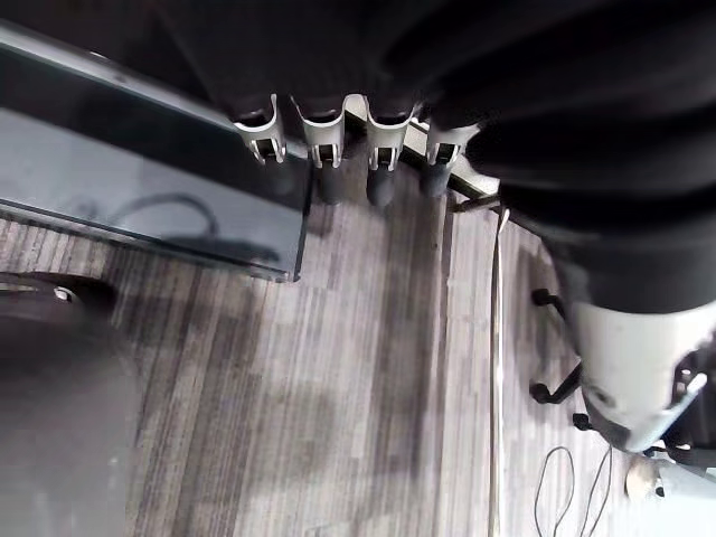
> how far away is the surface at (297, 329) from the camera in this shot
I'd estimate 691 millimeters.
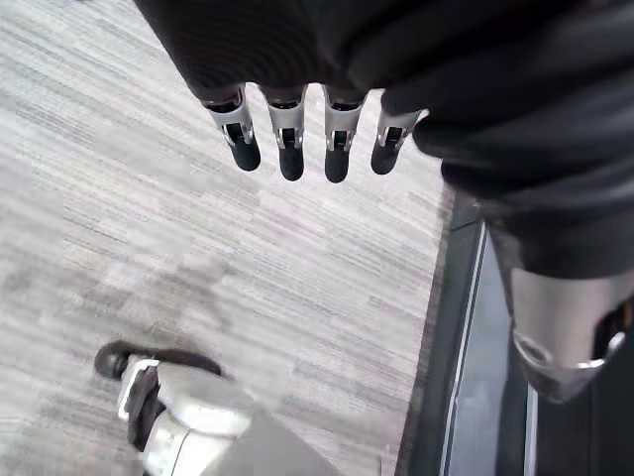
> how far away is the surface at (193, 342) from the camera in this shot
I'd estimate 525 millimeters.
